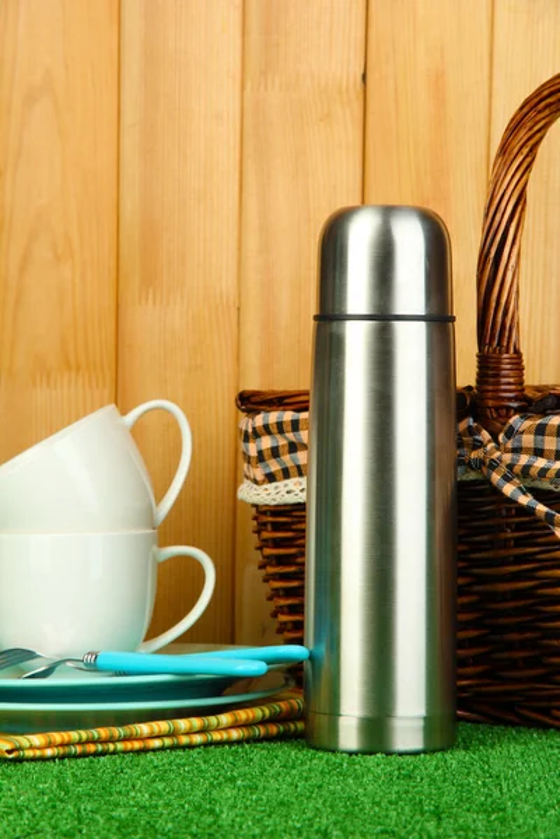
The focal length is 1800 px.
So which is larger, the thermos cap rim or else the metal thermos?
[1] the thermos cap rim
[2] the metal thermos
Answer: 2
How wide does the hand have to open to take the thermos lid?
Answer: 2 inches
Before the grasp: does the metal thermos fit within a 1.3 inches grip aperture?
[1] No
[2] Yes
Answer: 1
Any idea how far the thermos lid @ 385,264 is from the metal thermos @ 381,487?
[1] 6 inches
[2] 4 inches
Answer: 2
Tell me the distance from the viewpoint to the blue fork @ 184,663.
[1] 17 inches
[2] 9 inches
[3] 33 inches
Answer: 3
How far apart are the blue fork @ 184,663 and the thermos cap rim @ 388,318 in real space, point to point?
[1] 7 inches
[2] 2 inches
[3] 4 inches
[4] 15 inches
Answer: 1
